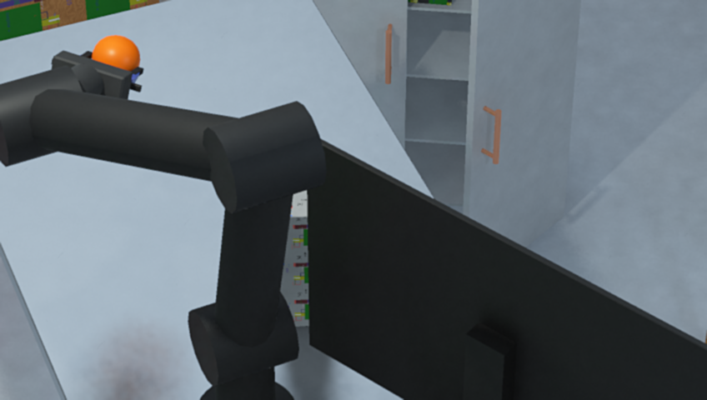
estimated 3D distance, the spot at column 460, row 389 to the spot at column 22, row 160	2.0 feet.
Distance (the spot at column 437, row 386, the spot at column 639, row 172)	6.0 feet.
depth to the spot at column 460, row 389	10.1 feet.
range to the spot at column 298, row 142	9.1 feet.
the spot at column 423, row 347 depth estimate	10.1 feet.
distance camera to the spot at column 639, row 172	15.9 feet.
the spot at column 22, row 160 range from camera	10.1 feet.
